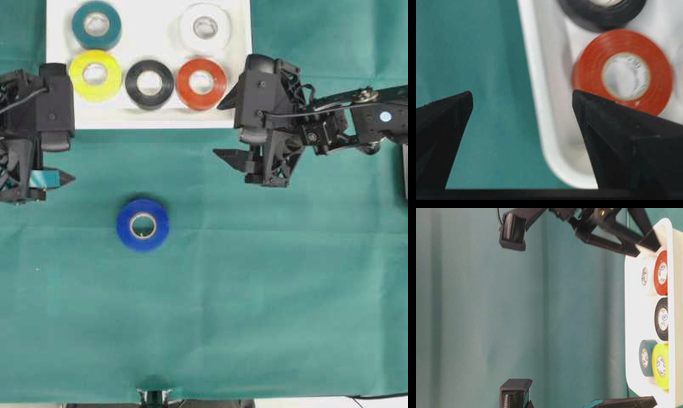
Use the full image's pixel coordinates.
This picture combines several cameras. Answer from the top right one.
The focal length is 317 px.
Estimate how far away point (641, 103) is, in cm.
23.7
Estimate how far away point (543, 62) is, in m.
0.215
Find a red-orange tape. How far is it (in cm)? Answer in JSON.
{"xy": [590, 70], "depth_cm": 23.9}
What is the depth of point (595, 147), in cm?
12.7
